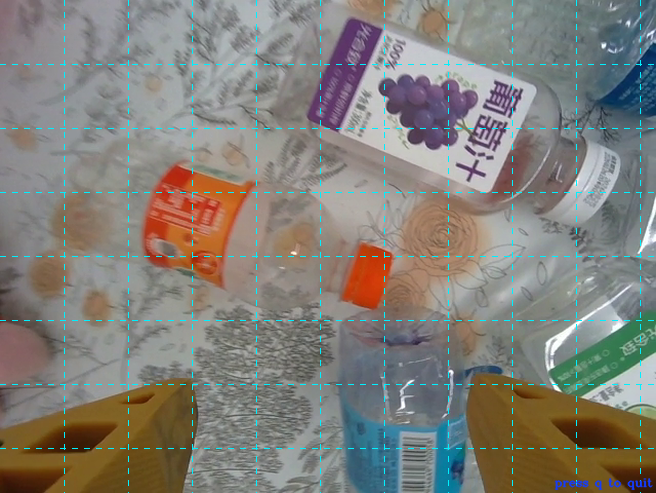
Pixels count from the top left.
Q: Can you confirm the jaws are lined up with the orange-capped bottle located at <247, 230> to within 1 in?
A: No.
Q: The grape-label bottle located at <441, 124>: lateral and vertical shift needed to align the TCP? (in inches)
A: Shift it 2.0 in to the right and 1.7 in up.
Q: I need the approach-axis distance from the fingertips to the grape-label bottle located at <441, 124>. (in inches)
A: 4.8 in along the approach axis.
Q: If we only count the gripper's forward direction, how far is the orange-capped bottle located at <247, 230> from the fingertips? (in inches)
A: Roughly 3.8 in.
